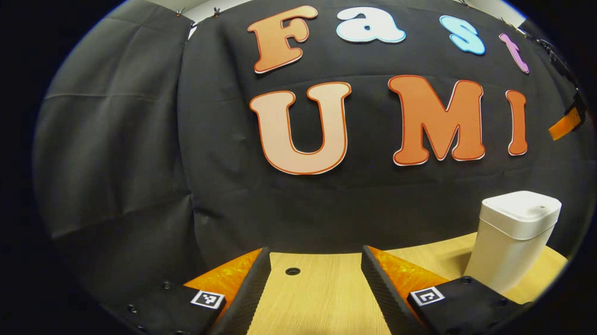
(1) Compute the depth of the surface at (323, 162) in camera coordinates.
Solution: 24.1 in
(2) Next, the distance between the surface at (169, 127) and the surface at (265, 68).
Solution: 17.6 in
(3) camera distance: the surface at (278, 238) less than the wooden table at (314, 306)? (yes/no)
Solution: no
